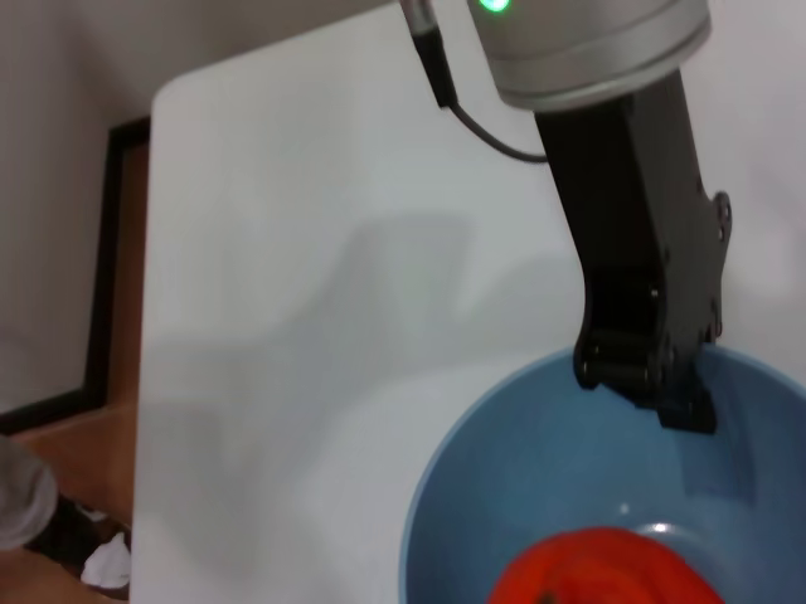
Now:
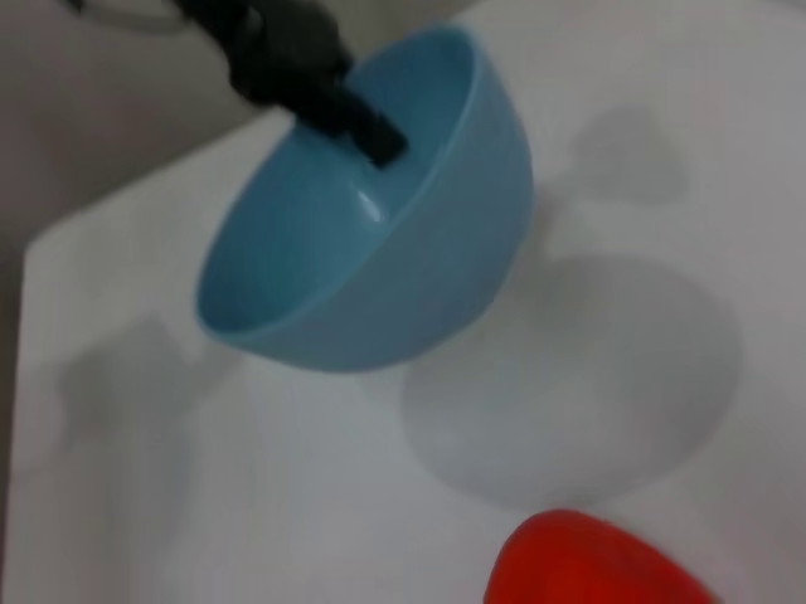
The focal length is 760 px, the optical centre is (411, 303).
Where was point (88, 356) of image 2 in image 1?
[221, 234]
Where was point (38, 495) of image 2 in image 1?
[168, 371]
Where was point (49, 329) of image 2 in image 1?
[179, 190]
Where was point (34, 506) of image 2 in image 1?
[164, 382]
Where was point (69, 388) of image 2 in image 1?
[201, 263]
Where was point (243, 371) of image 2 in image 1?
[384, 296]
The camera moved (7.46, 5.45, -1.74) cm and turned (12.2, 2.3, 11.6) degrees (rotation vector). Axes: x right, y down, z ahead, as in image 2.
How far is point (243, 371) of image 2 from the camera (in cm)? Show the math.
In image 1: (384, 296)
Lens distortion: small
Corrected for the turn = (384, 296) rotated by (-12.2, -2.3, -11.6) degrees = (368, 468)
Parallax in x = 368 - 243 = 125 px
Pixels from centre = 368 - 411 = -43 px
Depth = (focal length * move right - pixels from centre * move ahead) / parallax = (760 * 7.46 - (-43) * (-1.74)) / 125 = (5669.6 - 74.82) / 125 = 5594.78 / 125 = 44.8 cm
